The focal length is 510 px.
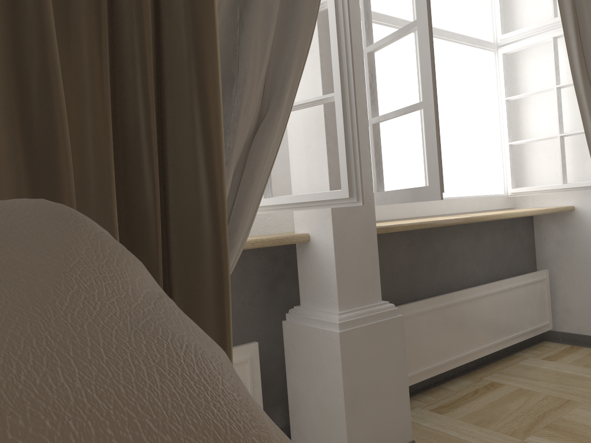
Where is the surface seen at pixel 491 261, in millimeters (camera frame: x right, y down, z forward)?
(1080, 221, 2821)

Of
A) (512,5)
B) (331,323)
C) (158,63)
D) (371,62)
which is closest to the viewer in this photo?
(158,63)

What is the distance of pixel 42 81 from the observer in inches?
27.5

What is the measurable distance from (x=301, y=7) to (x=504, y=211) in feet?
6.68

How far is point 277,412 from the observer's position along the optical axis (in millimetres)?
1926

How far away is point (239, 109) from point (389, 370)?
109cm

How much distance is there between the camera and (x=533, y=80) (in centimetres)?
305

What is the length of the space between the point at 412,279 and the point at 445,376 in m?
0.54

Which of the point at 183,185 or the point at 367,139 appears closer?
the point at 183,185

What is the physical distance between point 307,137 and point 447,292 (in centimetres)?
130

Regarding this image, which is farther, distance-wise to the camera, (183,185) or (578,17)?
(578,17)

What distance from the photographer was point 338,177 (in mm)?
1665

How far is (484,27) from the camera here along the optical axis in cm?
317

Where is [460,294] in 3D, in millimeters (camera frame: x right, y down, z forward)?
(795, 351, 2460)

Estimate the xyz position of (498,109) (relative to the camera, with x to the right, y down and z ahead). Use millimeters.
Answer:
(1245, -685, 3141)

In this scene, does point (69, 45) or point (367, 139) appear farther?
point (367, 139)

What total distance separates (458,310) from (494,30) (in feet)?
5.88

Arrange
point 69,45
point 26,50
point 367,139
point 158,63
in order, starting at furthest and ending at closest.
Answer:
point 367,139 → point 158,63 → point 69,45 → point 26,50

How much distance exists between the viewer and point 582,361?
2644 mm

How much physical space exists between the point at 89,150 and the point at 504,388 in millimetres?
2193

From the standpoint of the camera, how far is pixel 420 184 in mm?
2714

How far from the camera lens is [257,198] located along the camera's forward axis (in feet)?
3.45

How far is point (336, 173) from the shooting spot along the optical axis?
1.66 m
